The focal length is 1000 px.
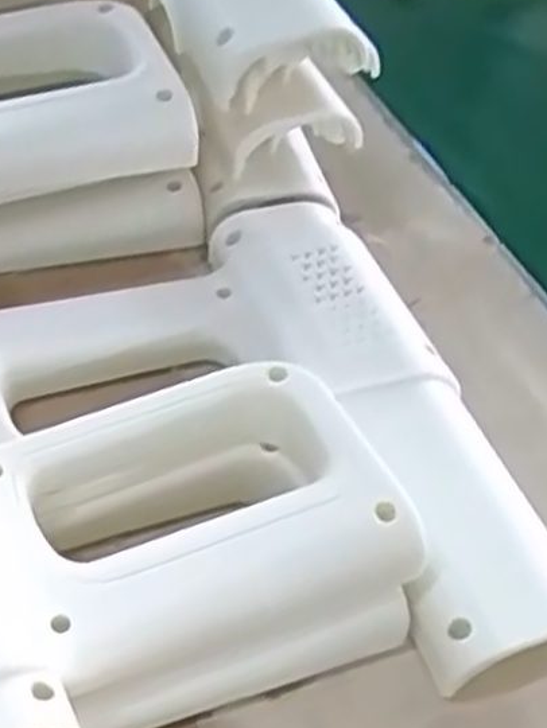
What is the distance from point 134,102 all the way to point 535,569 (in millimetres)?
223

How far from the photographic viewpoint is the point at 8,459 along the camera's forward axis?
0.322 m

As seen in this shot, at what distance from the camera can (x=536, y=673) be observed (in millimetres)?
342

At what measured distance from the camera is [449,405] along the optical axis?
1.229ft

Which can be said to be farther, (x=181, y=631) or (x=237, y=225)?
(x=237, y=225)

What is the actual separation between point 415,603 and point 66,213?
0.714 feet

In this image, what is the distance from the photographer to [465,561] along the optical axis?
0.336 metres

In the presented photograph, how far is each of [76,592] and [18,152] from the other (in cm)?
17.0

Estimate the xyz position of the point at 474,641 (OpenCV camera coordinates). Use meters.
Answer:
(0.062, 0.087, 0.318)

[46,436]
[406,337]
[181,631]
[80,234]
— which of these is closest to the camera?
[181,631]

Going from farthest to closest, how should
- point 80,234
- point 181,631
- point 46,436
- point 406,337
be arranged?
point 80,234, point 406,337, point 46,436, point 181,631

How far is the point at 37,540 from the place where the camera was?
306 millimetres

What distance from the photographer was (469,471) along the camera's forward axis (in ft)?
1.177

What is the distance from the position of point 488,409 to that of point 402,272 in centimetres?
8.0

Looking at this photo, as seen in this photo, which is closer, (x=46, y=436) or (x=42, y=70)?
(x=46, y=436)

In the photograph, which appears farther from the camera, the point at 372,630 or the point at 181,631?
the point at 372,630

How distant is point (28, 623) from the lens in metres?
0.281

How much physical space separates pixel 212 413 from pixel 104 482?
1.77 inches

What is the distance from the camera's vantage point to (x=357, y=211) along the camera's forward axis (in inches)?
18.31

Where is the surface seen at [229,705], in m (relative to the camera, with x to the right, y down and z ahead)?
(-0.014, 0.111, 0.323)

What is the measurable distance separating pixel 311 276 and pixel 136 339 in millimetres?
74

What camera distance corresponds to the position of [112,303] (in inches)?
15.74

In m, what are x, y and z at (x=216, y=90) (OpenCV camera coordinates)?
(-0.022, -0.102, 0.374)
